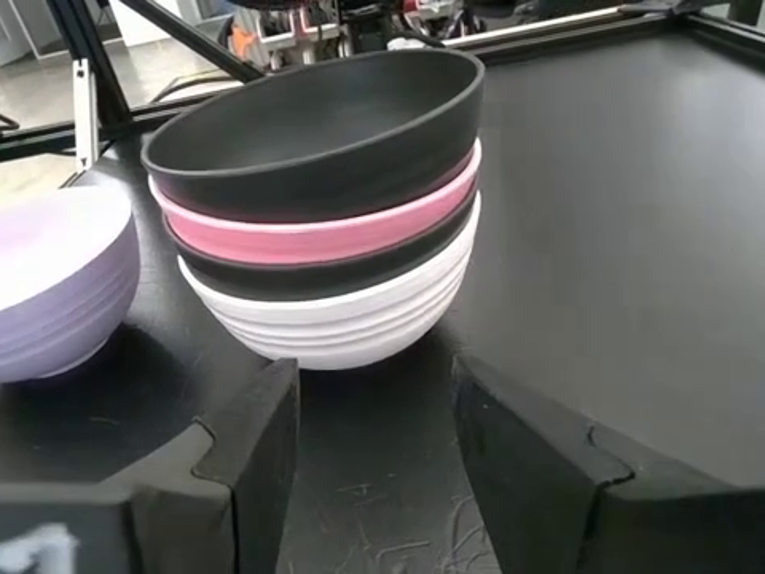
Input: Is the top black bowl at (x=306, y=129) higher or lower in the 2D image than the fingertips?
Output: higher
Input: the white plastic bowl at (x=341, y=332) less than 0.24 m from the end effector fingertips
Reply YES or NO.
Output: YES
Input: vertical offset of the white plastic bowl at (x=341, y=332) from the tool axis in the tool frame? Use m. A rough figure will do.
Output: 0.04 m down
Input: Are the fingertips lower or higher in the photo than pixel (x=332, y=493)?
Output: higher
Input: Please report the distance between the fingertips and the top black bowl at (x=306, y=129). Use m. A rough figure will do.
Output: 0.22 m
